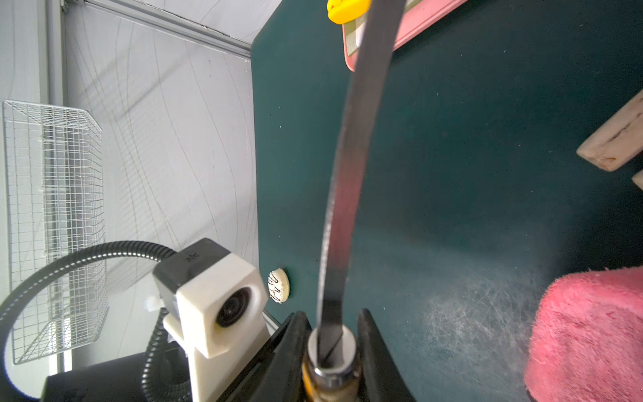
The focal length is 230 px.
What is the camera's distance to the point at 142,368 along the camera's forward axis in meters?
0.14

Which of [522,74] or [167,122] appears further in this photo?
[167,122]

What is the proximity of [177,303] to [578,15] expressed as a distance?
0.31 metres

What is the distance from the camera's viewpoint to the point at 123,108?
0.54 m

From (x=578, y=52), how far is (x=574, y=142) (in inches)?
2.45

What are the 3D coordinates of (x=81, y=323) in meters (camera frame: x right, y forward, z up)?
(-0.508, 0.465, -0.244)

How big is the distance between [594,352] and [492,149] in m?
0.15

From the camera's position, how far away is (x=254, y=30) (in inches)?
25.47

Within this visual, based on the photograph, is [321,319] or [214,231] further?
[214,231]

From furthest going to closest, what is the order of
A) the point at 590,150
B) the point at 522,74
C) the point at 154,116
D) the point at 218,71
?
1. the point at 218,71
2. the point at 154,116
3. the point at 522,74
4. the point at 590,150

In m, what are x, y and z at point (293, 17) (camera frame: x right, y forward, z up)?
(-0.075, 0.486, 0.358)

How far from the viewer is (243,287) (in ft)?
0.36

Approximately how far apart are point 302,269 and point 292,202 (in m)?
0.14

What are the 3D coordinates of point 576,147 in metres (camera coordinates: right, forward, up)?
(0.187, 0.170, 0.034)

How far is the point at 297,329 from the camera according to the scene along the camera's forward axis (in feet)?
0.26

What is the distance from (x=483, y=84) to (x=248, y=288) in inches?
10.08

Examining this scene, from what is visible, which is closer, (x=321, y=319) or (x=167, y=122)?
(x=321, y=319)

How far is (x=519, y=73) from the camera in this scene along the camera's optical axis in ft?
0.64

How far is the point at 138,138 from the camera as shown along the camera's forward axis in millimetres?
550

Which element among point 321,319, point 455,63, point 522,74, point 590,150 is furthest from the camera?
point 455,63

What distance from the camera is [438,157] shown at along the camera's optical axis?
0.25m

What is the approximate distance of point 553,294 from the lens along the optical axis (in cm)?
15.1

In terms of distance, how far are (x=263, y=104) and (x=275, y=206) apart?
0.874ft
